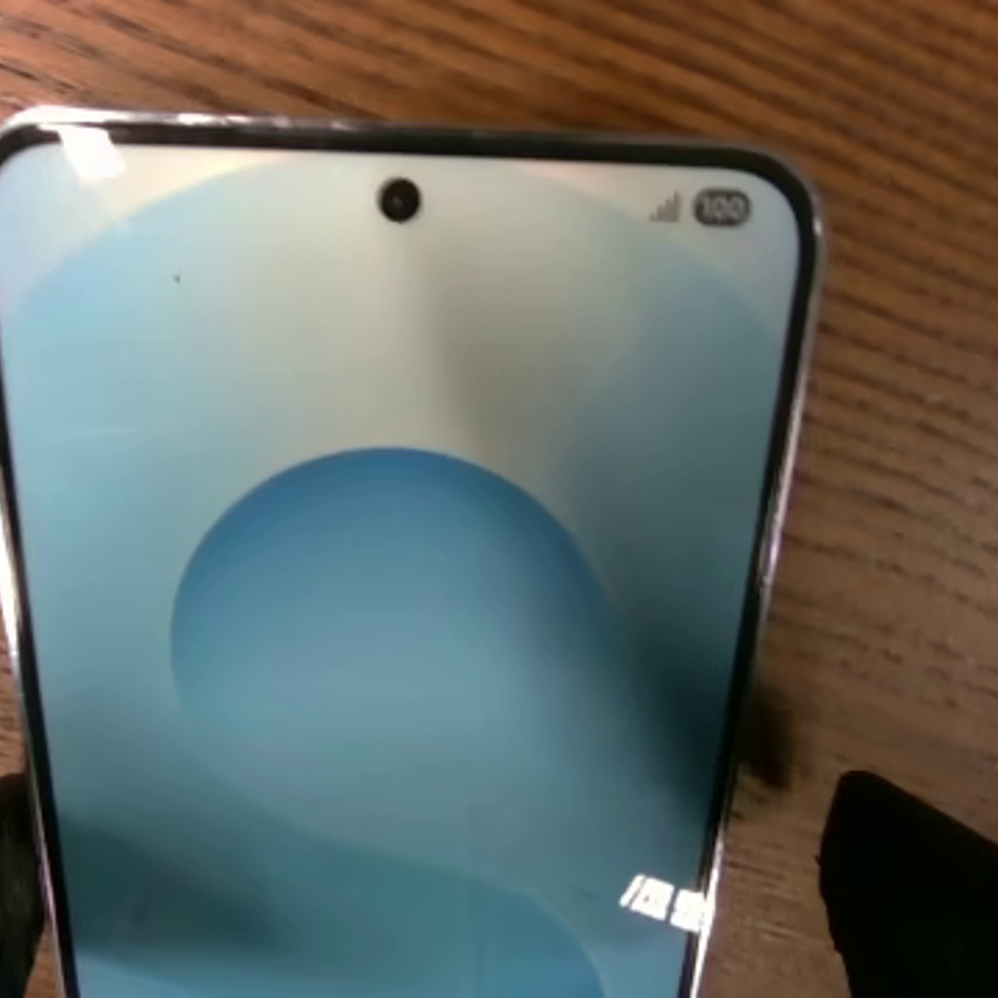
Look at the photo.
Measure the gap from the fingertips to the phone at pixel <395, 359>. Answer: The gap from the gripper tips to the phone at pixel <395, 359> is around 2.0 inches.
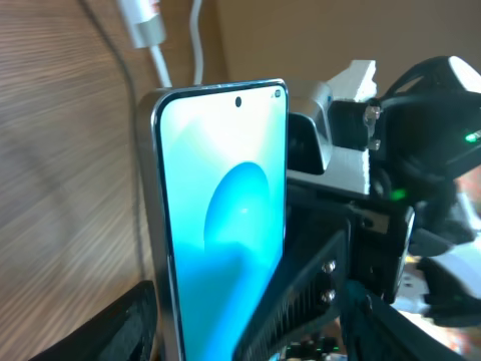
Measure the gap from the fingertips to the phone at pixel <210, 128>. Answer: The gap from the gripper tips to the phone at pixel <210, 128> is around 2.0 inches.
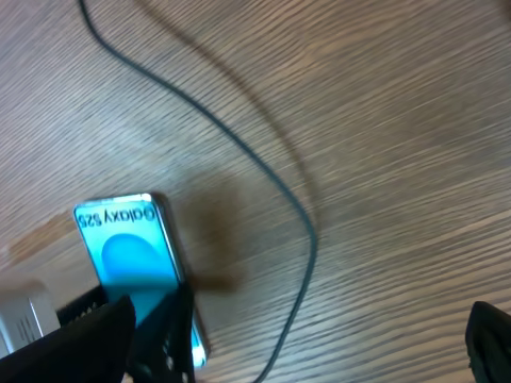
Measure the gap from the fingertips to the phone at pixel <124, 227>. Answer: The gap from the gripper tips to the phone at pixel <124, 227> is around 7.6 inches.
